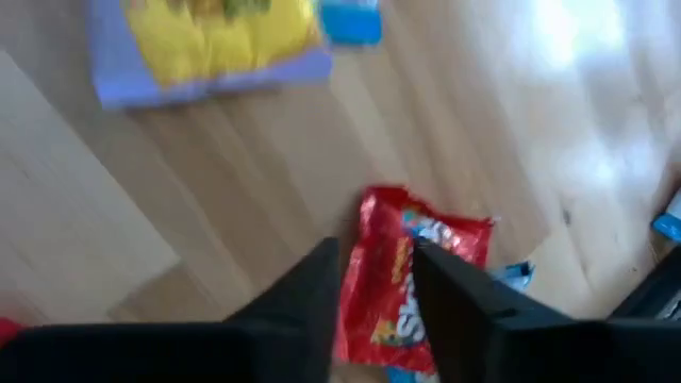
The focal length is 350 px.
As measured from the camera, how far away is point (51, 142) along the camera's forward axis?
11.3cm

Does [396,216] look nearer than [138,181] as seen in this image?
No

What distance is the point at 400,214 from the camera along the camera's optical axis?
0.502 feet

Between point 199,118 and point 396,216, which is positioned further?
point 396,216

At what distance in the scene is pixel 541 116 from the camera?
0.617 ft

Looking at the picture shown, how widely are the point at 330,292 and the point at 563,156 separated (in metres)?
0.18

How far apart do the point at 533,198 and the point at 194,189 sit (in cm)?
17.5

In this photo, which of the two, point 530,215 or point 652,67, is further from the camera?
point 652,67

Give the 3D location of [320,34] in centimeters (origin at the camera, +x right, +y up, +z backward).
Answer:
(-1.0, 6.0, -13.1)

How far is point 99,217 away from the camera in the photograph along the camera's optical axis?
0.12 m

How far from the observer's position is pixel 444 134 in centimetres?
16.7

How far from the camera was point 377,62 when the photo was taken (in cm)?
15.0

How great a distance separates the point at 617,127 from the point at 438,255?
197mm

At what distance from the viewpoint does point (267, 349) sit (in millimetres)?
38

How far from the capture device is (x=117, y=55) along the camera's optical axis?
0.11 metres

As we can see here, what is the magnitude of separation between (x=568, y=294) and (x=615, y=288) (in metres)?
0.04

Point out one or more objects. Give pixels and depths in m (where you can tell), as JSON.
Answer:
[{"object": "yellow packet", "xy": [213, 38], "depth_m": 0.112}, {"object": "red packet", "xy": [410, 287]}, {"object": "blue bar", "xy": [351, 21], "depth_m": 0.137}]

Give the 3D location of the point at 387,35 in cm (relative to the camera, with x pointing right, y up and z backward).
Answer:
(1.8, 6.8, -15.0)
